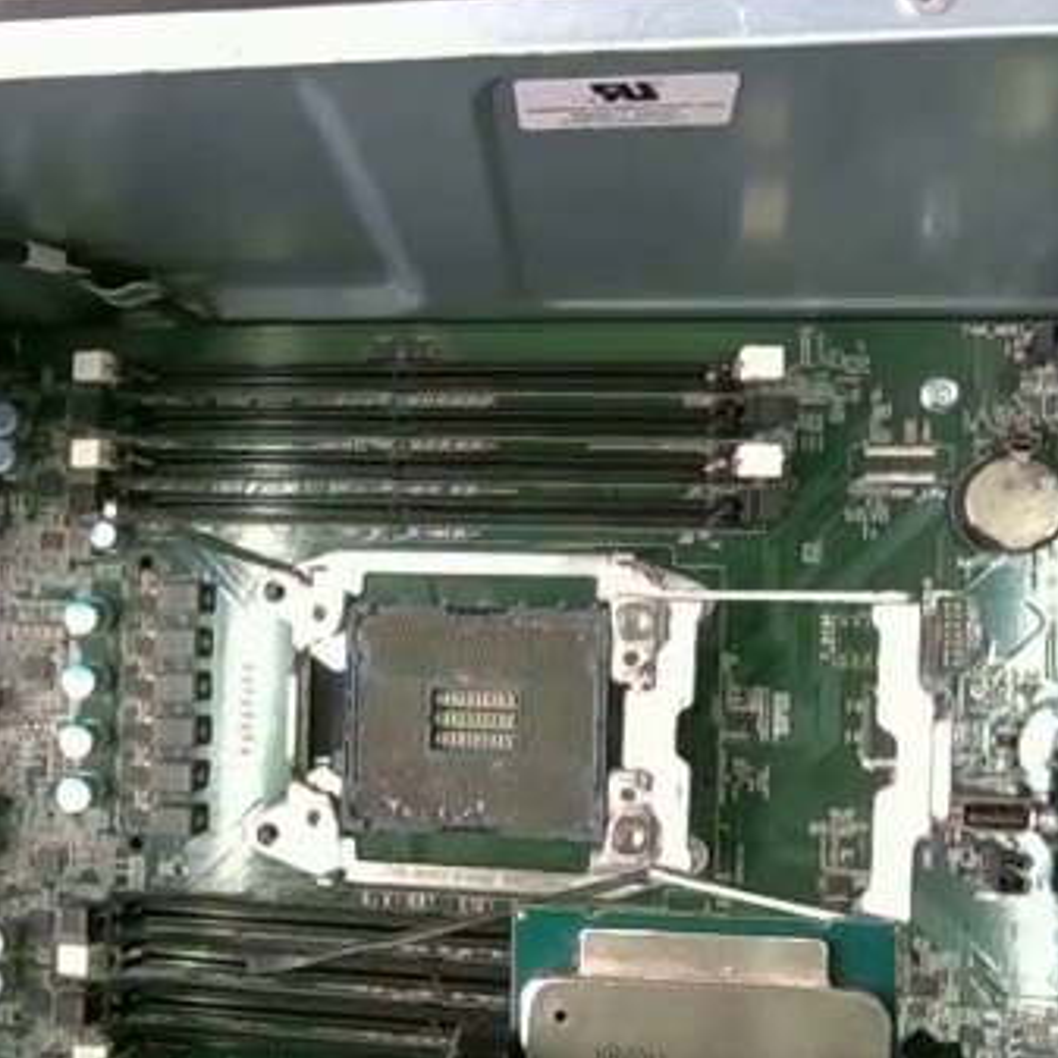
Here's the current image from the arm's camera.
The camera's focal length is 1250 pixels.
[INFO] width of the chip at x=478, y=707 in scene: 47 mm
